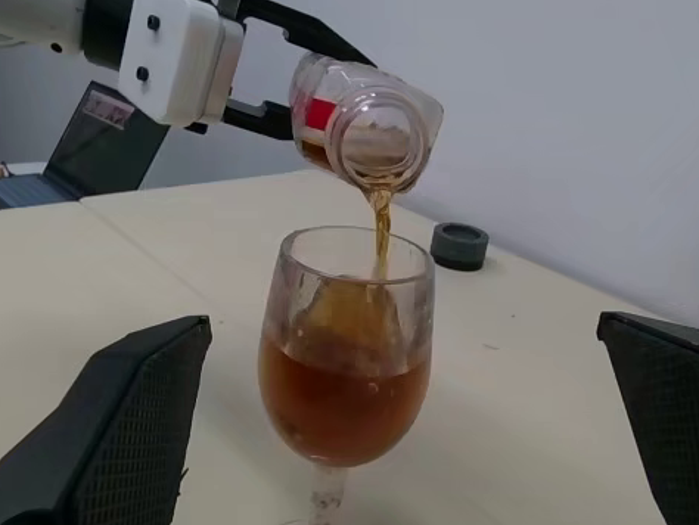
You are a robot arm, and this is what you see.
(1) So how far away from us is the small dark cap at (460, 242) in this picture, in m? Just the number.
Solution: 0.620
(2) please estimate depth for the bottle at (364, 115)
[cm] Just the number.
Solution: 21.2
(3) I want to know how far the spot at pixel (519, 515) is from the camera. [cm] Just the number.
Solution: 32.1
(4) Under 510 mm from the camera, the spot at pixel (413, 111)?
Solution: yes
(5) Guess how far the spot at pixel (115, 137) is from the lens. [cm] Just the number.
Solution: 98.5
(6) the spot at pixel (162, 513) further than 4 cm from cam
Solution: yes
